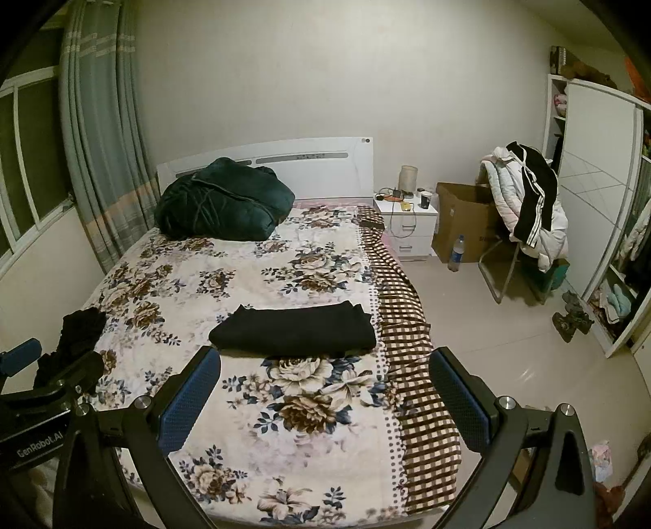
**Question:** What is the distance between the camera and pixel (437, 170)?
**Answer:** Roughly 6.2 feet.

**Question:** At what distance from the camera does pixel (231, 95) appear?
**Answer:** Roughly 5.0 feet.

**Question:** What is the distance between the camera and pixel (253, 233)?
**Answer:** Roughly 4.8 feet.

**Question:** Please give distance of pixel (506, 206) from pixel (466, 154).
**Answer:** Roughly 2.2 feet.

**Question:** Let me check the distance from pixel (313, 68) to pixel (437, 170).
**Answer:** Roughly 4.2 feet.

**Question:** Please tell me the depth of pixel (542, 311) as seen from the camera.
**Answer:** Roughly 5.1 feet.

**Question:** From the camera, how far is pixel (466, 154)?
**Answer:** Roughly 5.8 feet.

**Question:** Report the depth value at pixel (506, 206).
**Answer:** Roughly 4.6 feet.

